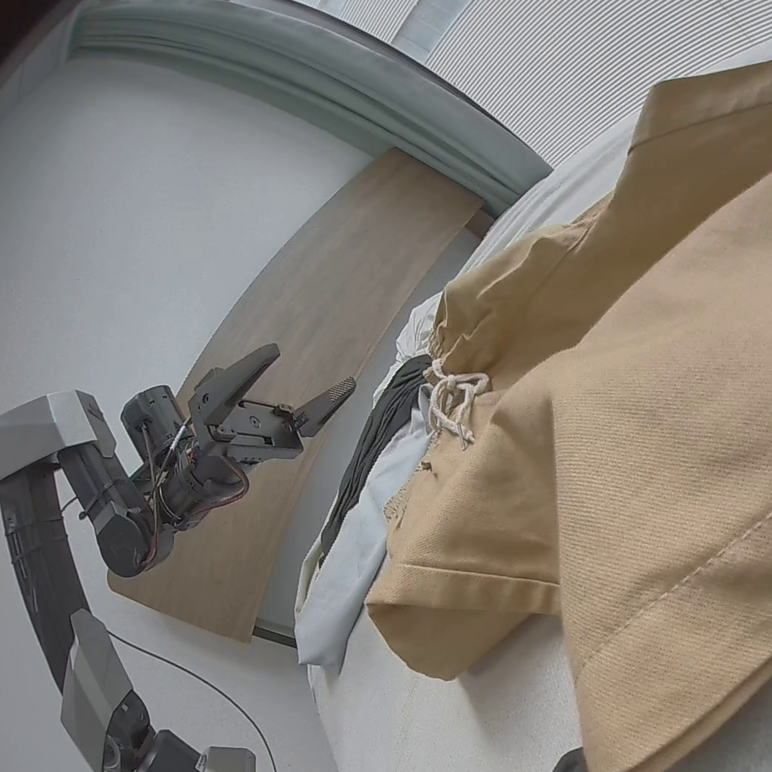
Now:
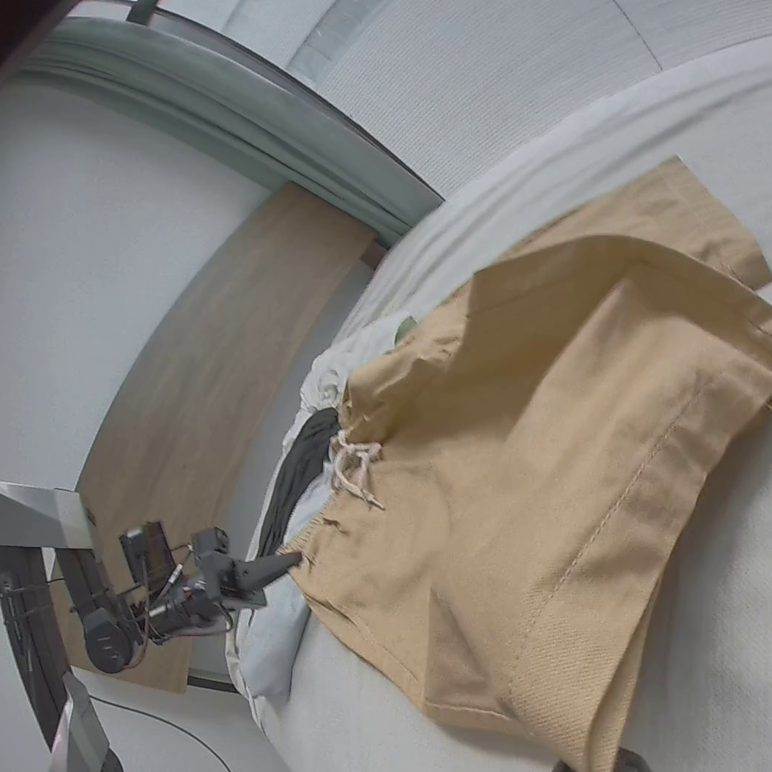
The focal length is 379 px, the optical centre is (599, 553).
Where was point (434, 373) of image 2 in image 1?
[562, 256]
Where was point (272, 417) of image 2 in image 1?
[368, 375]
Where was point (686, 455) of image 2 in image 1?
moved
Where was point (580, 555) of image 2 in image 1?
moved
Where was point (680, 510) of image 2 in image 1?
moved
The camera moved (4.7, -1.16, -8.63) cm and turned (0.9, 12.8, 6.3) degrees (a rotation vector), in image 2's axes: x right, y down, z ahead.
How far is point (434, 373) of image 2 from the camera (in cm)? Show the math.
Same point in image 1: (562, 256)
Lens distortion: too large to triangulate
Depth by eye: about 24.9 cm
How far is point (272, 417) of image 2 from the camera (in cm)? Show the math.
Same point in image 1: (368, 375)
Lens distortion: too large to triangulate
Depth by eye: about 77.7 cm
